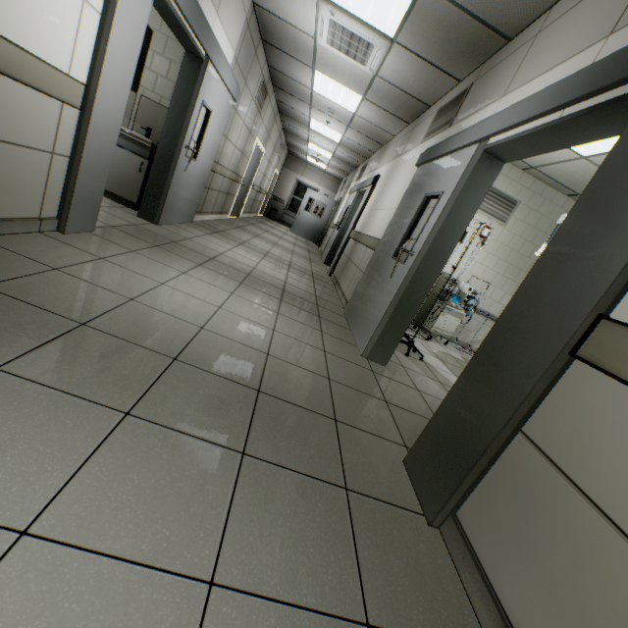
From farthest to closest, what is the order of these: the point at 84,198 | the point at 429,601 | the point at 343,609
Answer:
the point at 84,198 > the point at 429,601 > the point at 343,609

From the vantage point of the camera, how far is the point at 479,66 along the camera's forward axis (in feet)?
11.7

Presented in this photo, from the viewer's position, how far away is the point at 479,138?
2518 mm

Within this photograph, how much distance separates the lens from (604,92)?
1.50m

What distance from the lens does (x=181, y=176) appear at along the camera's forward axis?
4395mm

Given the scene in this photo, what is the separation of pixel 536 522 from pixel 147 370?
1.74 metres

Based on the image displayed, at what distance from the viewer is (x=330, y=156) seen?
468 inches

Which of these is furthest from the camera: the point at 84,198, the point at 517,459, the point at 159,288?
the point at 84,198

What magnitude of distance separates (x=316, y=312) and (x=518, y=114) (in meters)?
2.62

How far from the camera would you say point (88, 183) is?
105 inches

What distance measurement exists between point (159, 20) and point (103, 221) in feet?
10.3

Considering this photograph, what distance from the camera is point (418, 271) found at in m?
2.92

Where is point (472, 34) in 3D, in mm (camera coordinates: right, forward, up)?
(1600, 3170, 2818)

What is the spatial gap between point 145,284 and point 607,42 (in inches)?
131

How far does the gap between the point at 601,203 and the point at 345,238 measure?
5.82m

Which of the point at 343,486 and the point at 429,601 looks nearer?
the point at 429,601

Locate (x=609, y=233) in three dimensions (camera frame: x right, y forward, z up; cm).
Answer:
(114, 121, 31)

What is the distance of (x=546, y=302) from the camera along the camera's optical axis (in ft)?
4.42

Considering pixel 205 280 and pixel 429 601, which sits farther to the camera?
pixel 205 280

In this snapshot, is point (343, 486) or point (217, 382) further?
point (217, 382)

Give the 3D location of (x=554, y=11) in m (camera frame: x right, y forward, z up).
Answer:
(1.90, 2.48, 2.39)

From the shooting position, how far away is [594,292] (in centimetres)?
117

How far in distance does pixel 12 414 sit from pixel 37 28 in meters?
2.24
